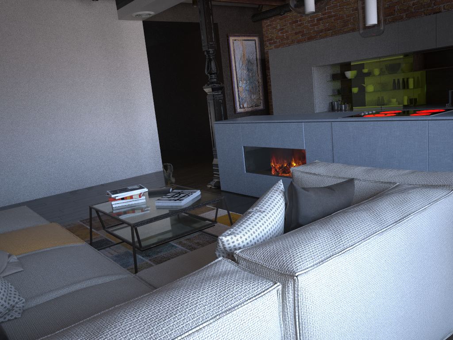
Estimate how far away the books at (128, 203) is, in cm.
304.2
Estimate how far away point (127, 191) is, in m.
3.017
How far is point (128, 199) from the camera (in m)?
3.026
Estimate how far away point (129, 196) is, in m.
3.020
